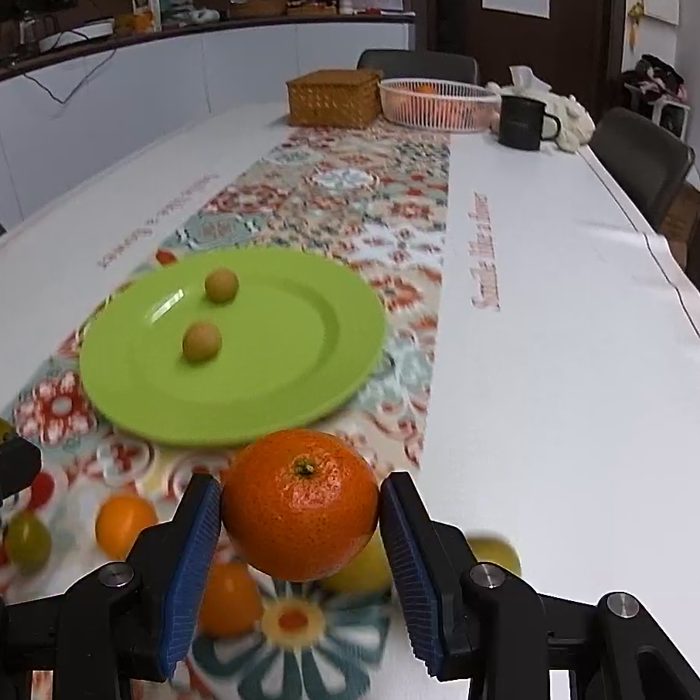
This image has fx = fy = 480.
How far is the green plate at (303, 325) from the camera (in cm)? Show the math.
Actual size: about 21.7 cm
Edges: (84, 389), (380, 300)
Apparent size = sqrt((380 - 84)^2 + (389 - 300)^2) = 309 px
Distance from the camera = focal length * actual size / apparent size = 480 * 21.7 / 309 = 33.7 cm
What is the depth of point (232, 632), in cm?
17.8
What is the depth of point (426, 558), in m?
0.08
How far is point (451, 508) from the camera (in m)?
0.23
